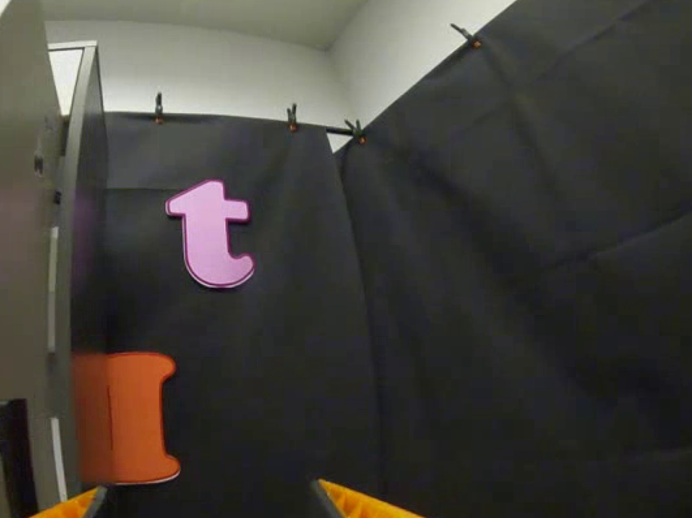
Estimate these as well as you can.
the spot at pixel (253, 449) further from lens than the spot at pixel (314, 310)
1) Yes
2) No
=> 2)
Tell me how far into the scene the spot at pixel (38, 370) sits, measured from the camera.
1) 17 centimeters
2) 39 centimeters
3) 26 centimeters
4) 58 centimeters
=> 3)
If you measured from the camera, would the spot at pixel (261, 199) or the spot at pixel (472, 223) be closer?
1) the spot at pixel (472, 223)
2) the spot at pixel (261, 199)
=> 1)
